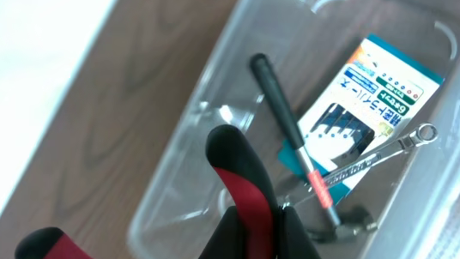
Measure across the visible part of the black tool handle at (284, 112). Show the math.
Physical span ≈ 8.9 cm
Endpoints: (255, 54), (301, 147)
Apparent span = sqrt((301 - 255)^2 + (147 - 54)^2) = 104 px
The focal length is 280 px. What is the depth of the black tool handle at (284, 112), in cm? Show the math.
Distance from the camera = focal length * physical span / apparent span = 280 * 8.9 / 104 = 24.0 cm
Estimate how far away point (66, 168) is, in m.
0.390
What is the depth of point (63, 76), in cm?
39.3
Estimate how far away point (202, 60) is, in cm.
34.7
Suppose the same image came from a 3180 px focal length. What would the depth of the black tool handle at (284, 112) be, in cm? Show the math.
Distance from the camera = focal length * physical span / apparent span = 3180 * 8.9 / 104 = 272.1 cm
